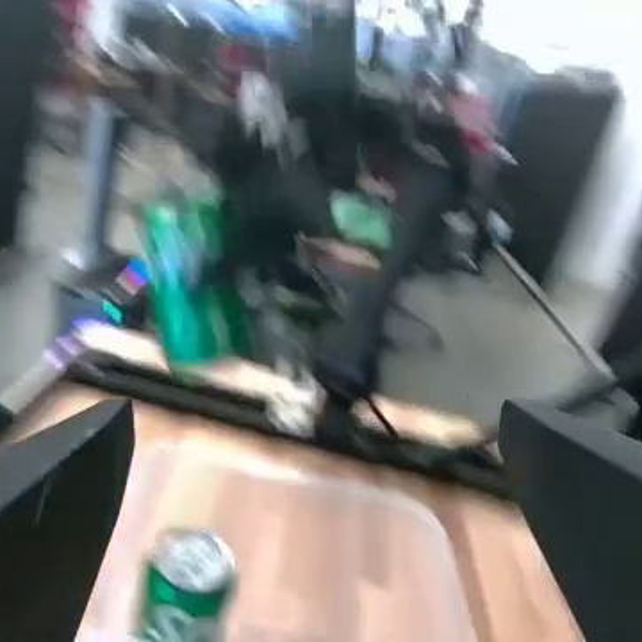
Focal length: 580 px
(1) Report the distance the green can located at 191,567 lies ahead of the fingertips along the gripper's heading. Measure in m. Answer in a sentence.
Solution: In the gripper's forward direction, the gap from the tips to the green can located at 191,567 measures 0.215 metres.
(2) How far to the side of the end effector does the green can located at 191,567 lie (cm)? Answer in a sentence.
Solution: I need to move sideways to line up with the green can located at 191,567, and the move is 6.6 centimetres left.
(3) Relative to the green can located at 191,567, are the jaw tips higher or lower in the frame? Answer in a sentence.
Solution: In the frame, the jaw tips appear higher than the green can located at 191,567.
